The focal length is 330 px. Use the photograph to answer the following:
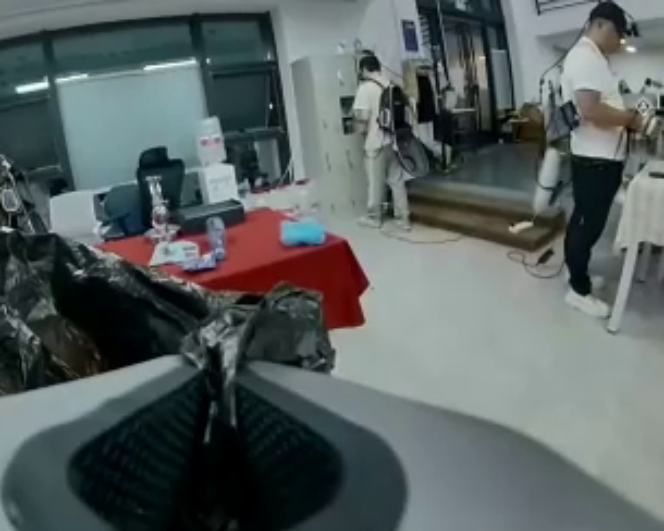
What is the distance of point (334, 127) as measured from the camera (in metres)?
3.49

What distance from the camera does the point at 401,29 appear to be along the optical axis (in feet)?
14.05

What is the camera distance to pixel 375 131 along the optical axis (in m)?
3.06

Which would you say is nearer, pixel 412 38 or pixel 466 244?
pixel 466 244

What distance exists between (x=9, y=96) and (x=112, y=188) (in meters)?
1.56

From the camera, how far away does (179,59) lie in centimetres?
290.3

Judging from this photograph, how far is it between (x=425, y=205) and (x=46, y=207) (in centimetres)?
411.9

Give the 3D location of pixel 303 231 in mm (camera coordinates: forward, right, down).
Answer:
(1019, -83, -102)

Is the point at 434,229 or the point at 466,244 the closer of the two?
the point at 466,244

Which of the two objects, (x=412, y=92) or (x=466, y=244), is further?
(x=412, y=92)

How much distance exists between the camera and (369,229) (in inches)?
138.45

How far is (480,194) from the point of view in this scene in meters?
3.50

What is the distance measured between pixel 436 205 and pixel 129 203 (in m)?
3.16

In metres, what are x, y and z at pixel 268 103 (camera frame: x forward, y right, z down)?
(3.719, -0.686, -1.990)

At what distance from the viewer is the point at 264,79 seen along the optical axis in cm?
358.4

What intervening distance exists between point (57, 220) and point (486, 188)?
14.569 feet

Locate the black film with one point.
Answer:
[207,399]

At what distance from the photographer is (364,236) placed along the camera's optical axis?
11.002 feet
